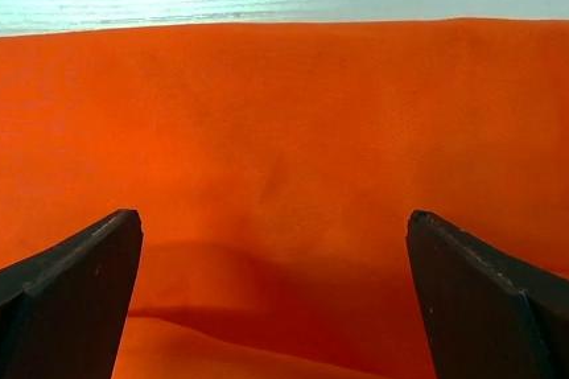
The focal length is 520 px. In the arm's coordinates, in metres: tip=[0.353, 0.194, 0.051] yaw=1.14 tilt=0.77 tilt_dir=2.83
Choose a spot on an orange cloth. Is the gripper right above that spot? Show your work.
Orange cloth: at (273, 152)
Going straight down, the gripper lands at: (285, 199)
Error right in the image ≈ -0.004 m
Error up in the image ≈ 0.016 m
Image right, in the arm's axes = (cos(yaw), sin(yaw)) = (cos(1.14), sin(1.14)) = (0.418, 0.909)
Image up, in the arm's axes = (-sin(yaw), cos(yaw)) = (-0.909, 0.418)
Move = error right * image right + error up * image up = -0.004 * (0.418, 0.909) + 0.016 * (-0.909, 0.418) = (-0.016, 0.003) m
Goal = tip + move = (0.353, 0.194) + (-0.016, 0.003) = (0.337, 0.197) m
Length of the move = sqrt((-0.016)^2 + 0.003^2) = 0.016 m
Lined up (within 0.02 m)? 0.016 < 0.02, so yes
